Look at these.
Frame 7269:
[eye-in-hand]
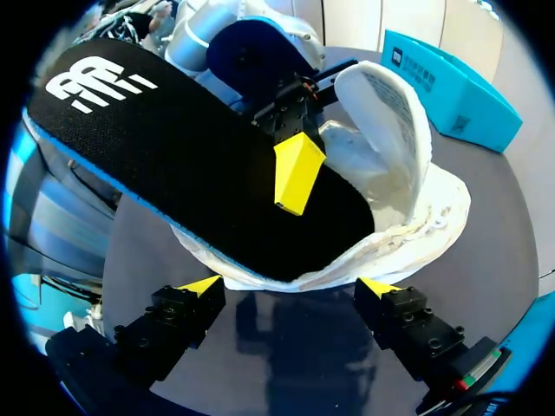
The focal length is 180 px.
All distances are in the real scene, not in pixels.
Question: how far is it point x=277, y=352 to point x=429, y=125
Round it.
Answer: 44 centimetres.

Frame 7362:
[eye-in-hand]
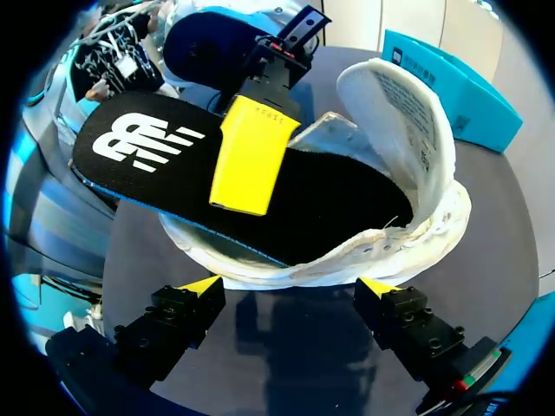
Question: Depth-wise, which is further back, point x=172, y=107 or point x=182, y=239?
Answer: Point x=182, y=239.

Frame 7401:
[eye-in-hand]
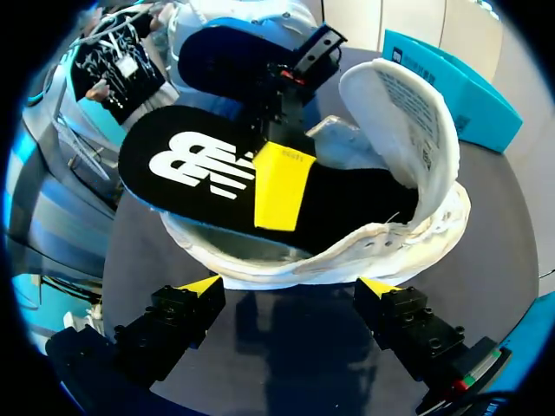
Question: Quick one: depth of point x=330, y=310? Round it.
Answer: 15 centimetres.

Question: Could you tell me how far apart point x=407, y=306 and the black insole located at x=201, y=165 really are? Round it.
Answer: 12 centimetres.

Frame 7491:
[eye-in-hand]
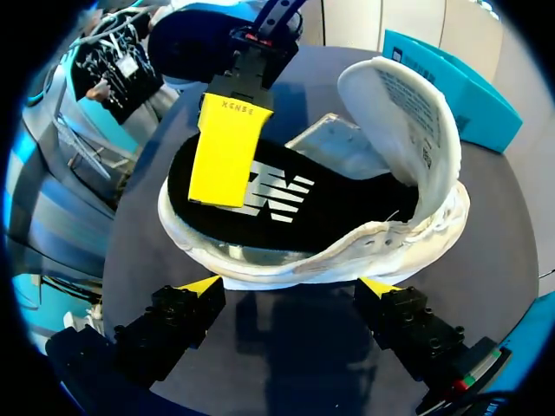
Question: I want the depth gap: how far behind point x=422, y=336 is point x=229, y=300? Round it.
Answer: 12 centimetres.

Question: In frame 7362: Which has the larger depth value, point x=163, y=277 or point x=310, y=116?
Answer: Point x=310, y=116.

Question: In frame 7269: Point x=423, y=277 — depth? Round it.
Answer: 15 centimetres.

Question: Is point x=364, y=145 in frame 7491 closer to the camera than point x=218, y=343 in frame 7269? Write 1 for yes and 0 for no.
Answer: 1

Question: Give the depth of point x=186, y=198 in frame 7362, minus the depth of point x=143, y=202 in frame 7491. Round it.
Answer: -18 centimetres.

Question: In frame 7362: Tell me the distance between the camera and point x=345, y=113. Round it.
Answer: 27 centimetres.

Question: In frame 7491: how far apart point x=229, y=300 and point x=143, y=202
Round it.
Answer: 23 centimetres.

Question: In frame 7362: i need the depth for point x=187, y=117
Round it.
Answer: 6 centimetres.

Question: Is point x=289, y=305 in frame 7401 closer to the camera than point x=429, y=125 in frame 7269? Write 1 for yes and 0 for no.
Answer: 1

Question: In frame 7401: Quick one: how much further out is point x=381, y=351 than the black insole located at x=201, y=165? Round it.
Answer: 5 centimetres.

